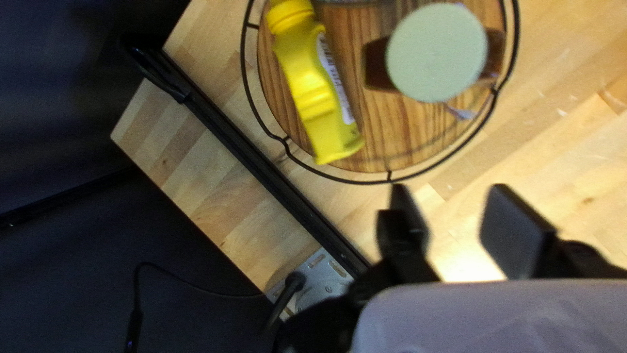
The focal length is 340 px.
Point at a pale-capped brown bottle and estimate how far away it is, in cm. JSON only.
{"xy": [437, 53], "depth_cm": 12.8}
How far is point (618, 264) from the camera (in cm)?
34.1
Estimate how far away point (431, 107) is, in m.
0.32
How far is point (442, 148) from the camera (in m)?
0.34
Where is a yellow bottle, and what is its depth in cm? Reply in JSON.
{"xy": [314, 88], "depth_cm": 27.7}
